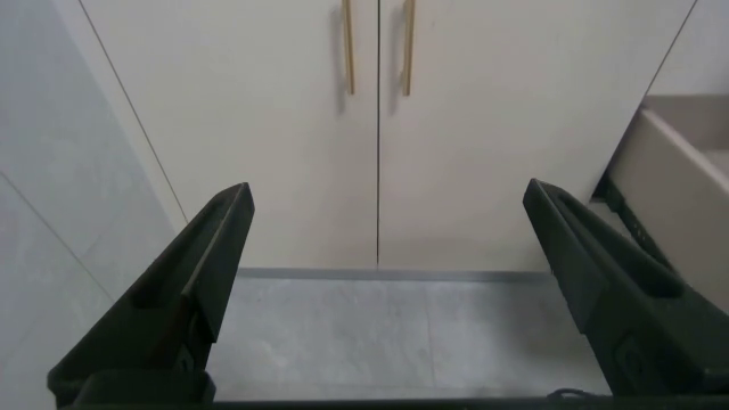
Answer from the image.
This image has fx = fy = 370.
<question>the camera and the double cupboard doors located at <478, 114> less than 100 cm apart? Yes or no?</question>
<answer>Yes.</answer>
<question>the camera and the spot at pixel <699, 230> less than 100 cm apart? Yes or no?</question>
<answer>Yes.</answer>
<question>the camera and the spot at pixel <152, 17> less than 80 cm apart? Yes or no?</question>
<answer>Yes.</answer>
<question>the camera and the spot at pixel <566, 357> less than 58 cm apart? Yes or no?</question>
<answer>No.</answer>
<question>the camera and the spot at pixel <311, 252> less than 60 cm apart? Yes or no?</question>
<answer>No.</answer>
